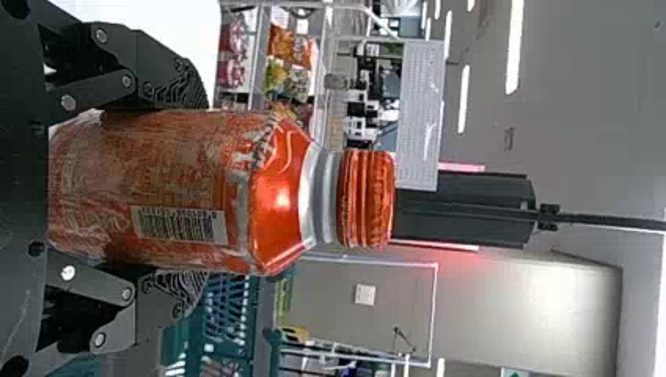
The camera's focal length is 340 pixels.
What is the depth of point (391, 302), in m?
2.238
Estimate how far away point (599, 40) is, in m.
2.604
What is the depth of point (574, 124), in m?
2.747
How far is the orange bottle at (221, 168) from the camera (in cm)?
13.4
